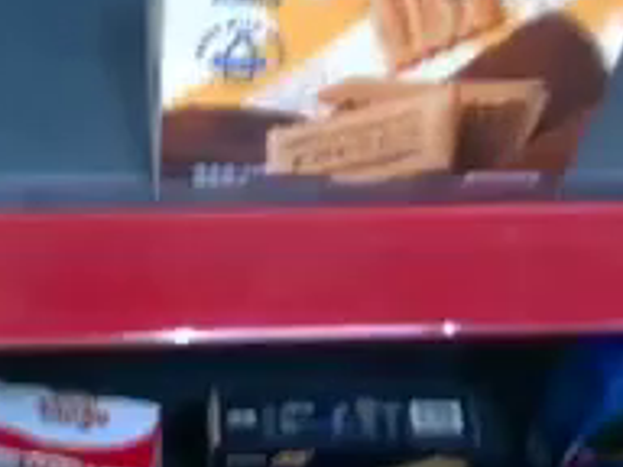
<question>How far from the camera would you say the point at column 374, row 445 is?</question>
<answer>around 62.5 cm</answer>
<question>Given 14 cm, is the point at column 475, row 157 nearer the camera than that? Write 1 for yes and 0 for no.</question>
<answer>0</answer>
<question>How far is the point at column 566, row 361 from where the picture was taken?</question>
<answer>around 67.2 cm</answer>
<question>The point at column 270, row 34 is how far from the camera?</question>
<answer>around 25.3 cm</answer>
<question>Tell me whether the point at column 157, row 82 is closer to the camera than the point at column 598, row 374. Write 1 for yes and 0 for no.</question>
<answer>1</answer>
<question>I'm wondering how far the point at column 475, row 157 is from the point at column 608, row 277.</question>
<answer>around 6.4 cm</answer>
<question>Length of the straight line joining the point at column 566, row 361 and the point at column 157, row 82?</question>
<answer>around 46.6 cm</answer>
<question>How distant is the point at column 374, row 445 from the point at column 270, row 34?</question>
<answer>around 41.3 cm</answer>
